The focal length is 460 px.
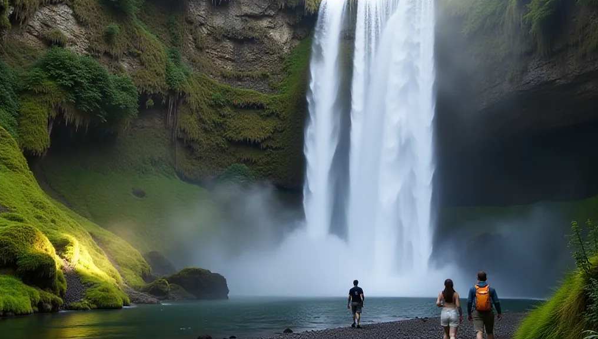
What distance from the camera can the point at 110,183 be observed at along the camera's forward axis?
34209mm

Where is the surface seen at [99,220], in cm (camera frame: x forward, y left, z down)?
(3119, 1305, 334)

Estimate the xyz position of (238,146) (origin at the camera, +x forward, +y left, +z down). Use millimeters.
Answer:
(40997, 5271, -2045)

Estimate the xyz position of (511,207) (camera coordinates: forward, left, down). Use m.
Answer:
(36.51, -17.08, 3.01)

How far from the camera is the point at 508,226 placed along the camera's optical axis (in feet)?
118

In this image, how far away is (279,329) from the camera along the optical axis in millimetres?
14118

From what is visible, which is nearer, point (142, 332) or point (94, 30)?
point (142, 332)

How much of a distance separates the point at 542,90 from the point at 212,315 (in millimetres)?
22418

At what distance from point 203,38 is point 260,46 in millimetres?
5302

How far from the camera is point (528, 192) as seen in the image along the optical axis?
3577 centimetres

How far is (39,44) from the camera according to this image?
3134 centimetres

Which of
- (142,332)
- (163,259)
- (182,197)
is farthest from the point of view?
(182,197)

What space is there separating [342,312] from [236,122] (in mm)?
25260

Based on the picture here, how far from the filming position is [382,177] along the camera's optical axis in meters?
33.9

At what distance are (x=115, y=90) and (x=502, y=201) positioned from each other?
101 feet

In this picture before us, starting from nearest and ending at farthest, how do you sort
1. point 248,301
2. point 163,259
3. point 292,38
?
1. point 248,301
2. point 163,259
3. point 292,38

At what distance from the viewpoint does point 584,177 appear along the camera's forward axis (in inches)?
1287

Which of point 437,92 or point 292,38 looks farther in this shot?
point 292,38

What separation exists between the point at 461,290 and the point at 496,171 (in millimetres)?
10185

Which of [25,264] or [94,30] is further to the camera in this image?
[94,30]

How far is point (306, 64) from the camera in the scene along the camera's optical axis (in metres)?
41.8

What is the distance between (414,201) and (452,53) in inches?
424

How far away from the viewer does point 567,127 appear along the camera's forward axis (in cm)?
3032
